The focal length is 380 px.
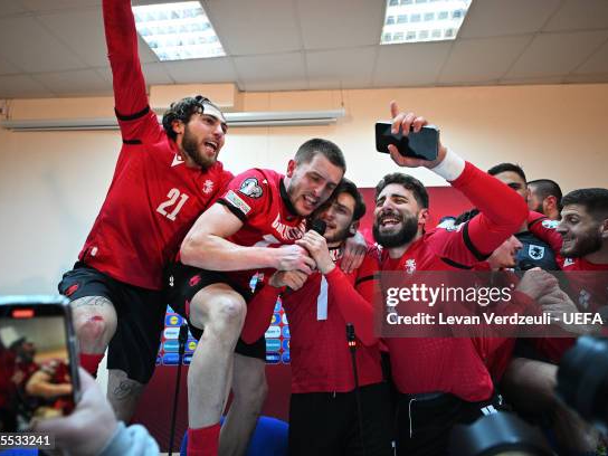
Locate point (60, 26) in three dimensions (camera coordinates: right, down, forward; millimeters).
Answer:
(-2101, -1746, 3313)

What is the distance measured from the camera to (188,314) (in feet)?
4.89

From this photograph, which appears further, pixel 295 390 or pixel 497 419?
pixel 295 390

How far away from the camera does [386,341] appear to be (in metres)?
1.67

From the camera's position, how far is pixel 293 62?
3665mm

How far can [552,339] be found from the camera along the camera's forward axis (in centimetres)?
171

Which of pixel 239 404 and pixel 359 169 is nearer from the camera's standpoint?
pixel 239 404

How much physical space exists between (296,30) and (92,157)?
2.55m

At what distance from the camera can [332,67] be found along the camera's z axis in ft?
12.2

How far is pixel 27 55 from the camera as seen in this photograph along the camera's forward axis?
3.71 metres

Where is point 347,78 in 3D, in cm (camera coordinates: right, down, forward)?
(45, -154, 390)

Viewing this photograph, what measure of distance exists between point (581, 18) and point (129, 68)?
3598mm

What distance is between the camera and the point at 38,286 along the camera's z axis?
12.4 ft

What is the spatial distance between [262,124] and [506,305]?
2985 millimetres

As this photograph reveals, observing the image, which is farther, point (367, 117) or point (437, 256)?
point (367, 117)

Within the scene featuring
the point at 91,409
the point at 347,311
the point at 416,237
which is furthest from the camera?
the point at 416,237

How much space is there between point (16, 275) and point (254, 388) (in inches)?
137

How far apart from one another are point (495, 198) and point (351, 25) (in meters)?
2.42

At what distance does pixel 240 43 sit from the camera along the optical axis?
343 cm

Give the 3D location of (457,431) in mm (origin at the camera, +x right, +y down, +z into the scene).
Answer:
(253, 335, 614)

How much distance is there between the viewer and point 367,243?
200cm

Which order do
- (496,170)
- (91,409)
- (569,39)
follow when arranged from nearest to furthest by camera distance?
(91,409) → (496,170) → (569,39)

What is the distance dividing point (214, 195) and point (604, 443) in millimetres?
1852
